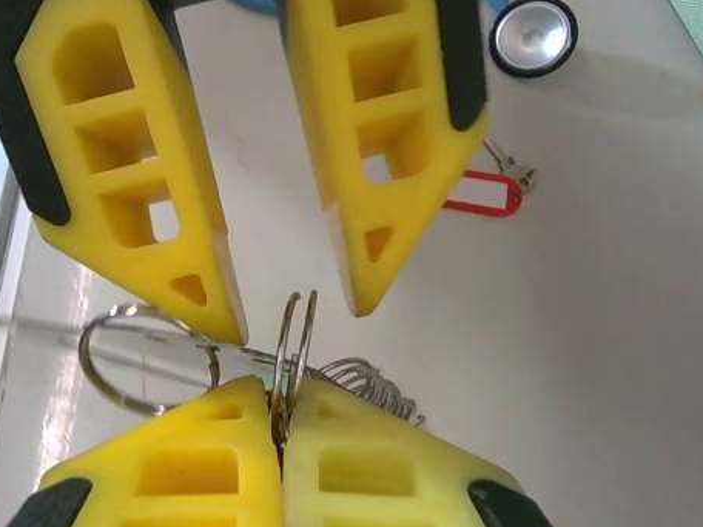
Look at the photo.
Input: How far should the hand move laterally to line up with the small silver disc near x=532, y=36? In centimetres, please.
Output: 14.0 cm to the right
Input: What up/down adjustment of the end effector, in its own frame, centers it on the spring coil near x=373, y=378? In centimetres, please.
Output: 12.8 cm down
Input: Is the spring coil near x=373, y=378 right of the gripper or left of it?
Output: right
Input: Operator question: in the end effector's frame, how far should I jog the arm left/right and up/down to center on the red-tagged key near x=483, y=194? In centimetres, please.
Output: 10.5 cm to the right and 6.7 cm down
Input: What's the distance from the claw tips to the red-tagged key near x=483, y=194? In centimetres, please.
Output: 24.3 cm
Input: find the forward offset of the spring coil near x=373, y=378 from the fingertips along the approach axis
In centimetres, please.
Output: 14.3 cm
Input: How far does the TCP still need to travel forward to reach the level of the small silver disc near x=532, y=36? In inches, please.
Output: 10.6 in
